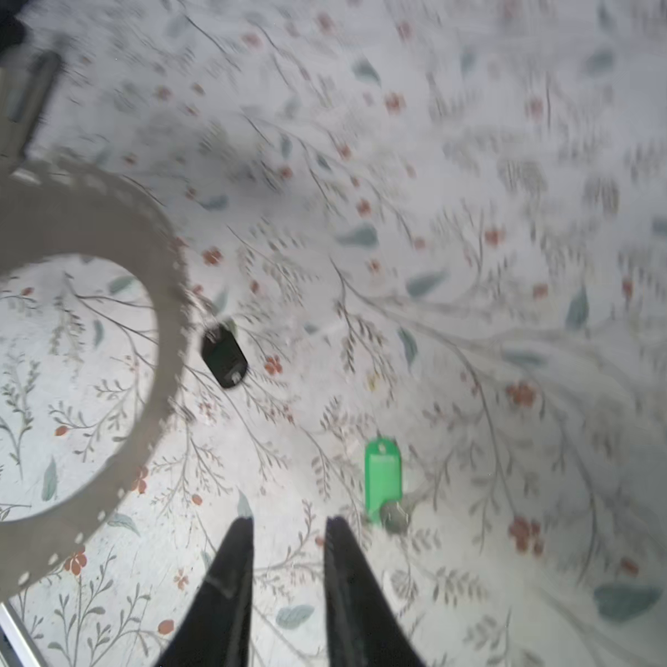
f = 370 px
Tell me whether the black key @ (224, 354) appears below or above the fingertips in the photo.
above

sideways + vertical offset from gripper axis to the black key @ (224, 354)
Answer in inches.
1.8 left, then 2.2 down

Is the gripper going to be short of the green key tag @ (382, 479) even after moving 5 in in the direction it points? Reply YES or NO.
NO

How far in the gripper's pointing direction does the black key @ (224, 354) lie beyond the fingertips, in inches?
7.1

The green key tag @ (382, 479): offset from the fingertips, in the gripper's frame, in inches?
2.4 right, then 3.9 down, then 4.2 forward

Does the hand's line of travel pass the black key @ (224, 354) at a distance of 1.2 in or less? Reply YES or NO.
NO

